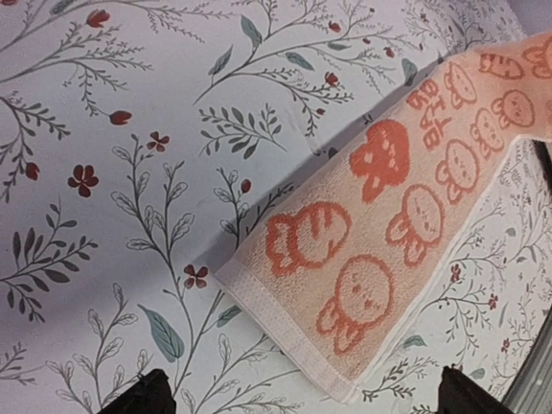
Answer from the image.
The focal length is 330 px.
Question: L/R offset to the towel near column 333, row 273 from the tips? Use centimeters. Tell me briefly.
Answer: Close to 1.7 cm to the right.

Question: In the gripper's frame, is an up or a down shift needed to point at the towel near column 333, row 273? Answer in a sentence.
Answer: Move down.

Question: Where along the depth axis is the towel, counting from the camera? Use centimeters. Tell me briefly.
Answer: Somewhere near 19.3 cm.

